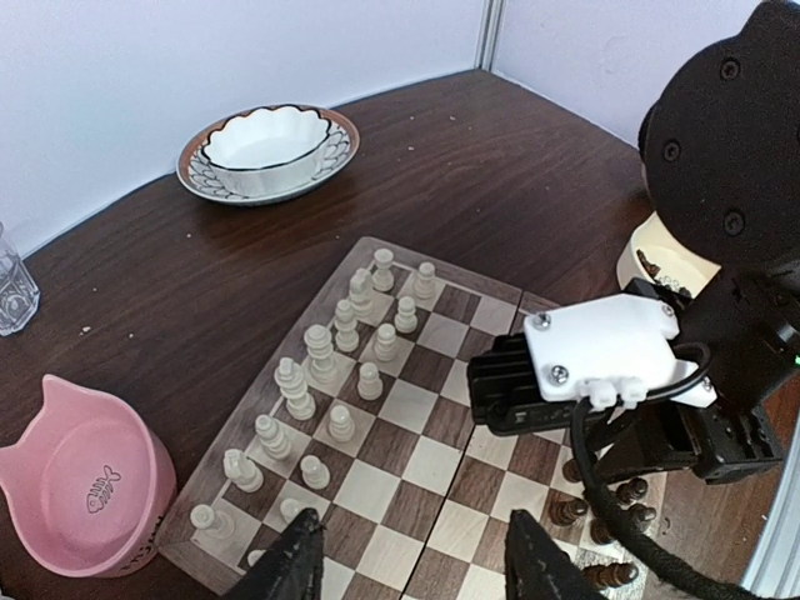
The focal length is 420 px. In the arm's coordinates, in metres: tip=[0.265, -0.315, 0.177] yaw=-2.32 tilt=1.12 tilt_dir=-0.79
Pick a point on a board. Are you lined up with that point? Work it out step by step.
Board: at (420, 496)
Where the gripper would land if lowered vertically: (395, 571)
Error right in the picture ≈ 0.014 m
Error up in the picture ≈ 0.045 m
Picture right, in the arm's axes = (cos(yaw), sin(yaw)) = (cos(-2.32), sin(-2.32)) = (-0.681, -0.732)
Picture up, in the arm's axes = (-sin(yaw), cos(yaw)) = (0.732, -0.681)
Move = error right × picture right + error up × picture up = 0.014 × (-0.681, -0.732) + 0.045 × (0.732, -0.681) = (0.023, -0.041) m
Goal = tip + move = (0.265, -0.315) + (0.023, -0.041) = (0.288, -0.356) m
Length of the move = √(0.023² + (-0.041)²) = 0.047 m
Lined up (within 0.02 m)? 0.047 ≥ 0.02, so no
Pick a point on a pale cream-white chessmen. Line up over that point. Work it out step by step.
Pale cream-white chessmen: at (290, 378)
Where the gripper would land if lowered vertically: (395, 571)
Error right in the picture ≈ -0.060 m
Error up in the picture ≈ 0.092 m
Picture right, in the arm's axes = (cos(yaw), sin(yaw)) = (cos(-2.32), sin(-2.32)) = (-0.681, -0.732)
Picture up, in the arm's axes = (-sin(yaw), cos(yaw)) = (0.732, -0.681)
Move = error right × picture right + error up × picture up = -0.060 × (-0.681, -0.732) + 0.092 × (0.732, -0.681) = (0.108, -0.019) m
Goal = tip + move = (0.265, -0.315) + (0.108, -0.019) = (0.373, -0.334) m
Length of the move = √(0.108² + (-0.019)²) = 0.110 m
Lined up before the move (within 0.02 m)? 0.110 ≥ 0.02, so no
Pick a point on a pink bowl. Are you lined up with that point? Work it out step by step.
Pink bowl: at (88, 475)
Where the gripper would land if lowered vertically: (395, 571)
Error right in the picture ≈ -0.219 m
Error up in the picture ≈ 0.033 m
Picture right, in the arm's axes = (cos(yaw), sin(yaw)) = (cos(-2.32), sin(-2.32)) = (-0.681, -0.732)
Picture up, in the arm's axes = (-sin(yaw), cos(yaw)) = (0.732, -0.681)
Move = error right × picture right + error up × picture up = -0.219 × (-0.681, -0.732) + 0.033 × (0.732, -0.681) = (0.173, 0.138) m
Goal = tip + move = (0.265, -0.315) + (0.173, 0.138) = (0.438, -0.177) m
Length of the move = √(0.173² + 0.138²) = 0.221 m
Lined up (within 0.02 m)? 0.221 ≥ 0.02, so no
